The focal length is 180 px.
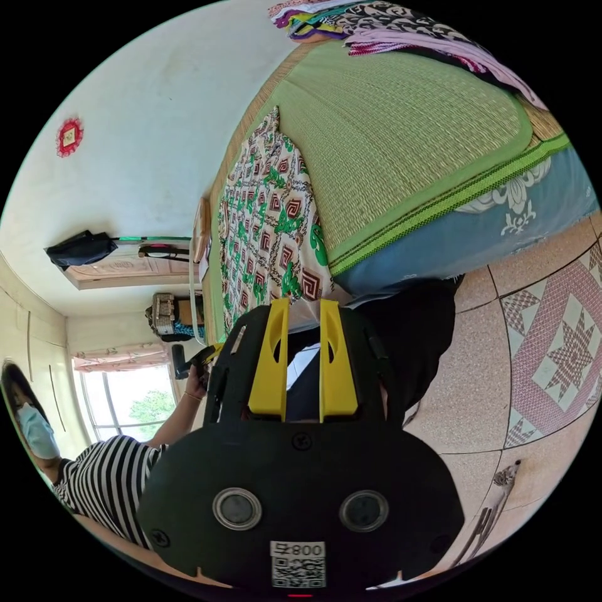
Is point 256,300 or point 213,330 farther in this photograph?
point 213,330

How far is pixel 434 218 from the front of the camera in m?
0.116

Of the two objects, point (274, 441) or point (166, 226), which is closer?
point (274, 441)

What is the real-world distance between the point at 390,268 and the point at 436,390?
692 mm

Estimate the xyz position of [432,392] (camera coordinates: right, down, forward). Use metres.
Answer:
(0.538, 0.355, 0.564)

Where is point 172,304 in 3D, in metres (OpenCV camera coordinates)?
(-1.838, -0.034, 2.069)

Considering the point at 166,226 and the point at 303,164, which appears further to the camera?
the point at 166,226

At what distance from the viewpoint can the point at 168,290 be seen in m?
2.045

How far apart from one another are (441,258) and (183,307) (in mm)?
2890

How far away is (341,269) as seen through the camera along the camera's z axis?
0.668ft

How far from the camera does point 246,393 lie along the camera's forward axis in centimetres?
6.3

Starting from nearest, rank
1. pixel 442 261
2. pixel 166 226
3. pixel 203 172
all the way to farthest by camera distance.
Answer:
pixel 442 261
pixel 203 172
pixel 166 226

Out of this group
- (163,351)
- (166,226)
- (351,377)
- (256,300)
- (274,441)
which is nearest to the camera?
(274,441)

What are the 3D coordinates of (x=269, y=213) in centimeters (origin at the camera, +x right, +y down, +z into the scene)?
(-7.1, -19.5, 33.5)

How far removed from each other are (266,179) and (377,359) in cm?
42.7

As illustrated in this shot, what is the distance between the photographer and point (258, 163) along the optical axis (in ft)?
1.292

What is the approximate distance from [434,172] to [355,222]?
0.100 m

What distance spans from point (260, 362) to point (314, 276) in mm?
168

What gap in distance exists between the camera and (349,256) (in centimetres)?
19.2

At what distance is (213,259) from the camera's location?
0.846 meters

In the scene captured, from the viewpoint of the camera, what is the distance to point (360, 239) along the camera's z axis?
0.578 feet

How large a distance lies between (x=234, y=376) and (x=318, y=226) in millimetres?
209

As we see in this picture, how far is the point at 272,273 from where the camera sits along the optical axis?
1.048 feet
